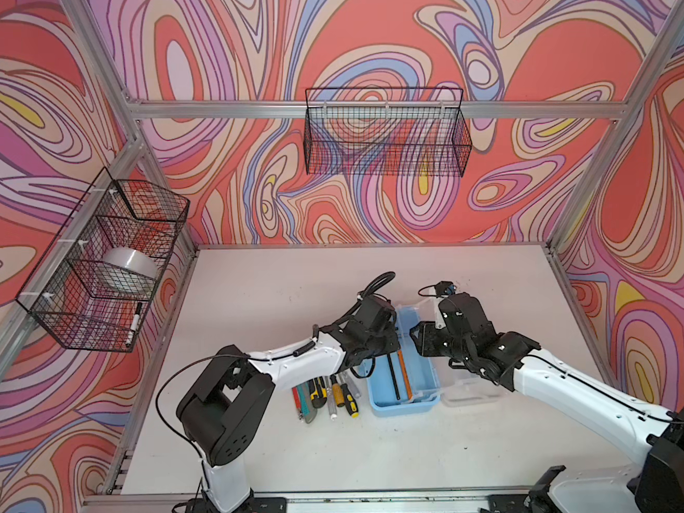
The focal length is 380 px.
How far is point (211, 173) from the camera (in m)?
1.075
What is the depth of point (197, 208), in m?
1.161
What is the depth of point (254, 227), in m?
1.223
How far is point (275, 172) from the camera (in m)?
1.080
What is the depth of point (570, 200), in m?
1.154
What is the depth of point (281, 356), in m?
0.546
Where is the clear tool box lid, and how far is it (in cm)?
(465, 386), 81.5 cm
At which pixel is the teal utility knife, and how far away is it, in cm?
(308, 408), 87.8 cm
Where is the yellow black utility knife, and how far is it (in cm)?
(318, 398), 88.9 cm
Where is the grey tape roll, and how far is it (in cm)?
(134, 269), 73.2 cm
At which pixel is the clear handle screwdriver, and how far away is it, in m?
(351, 384), 0.918 m
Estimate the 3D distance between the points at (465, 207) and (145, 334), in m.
0.989
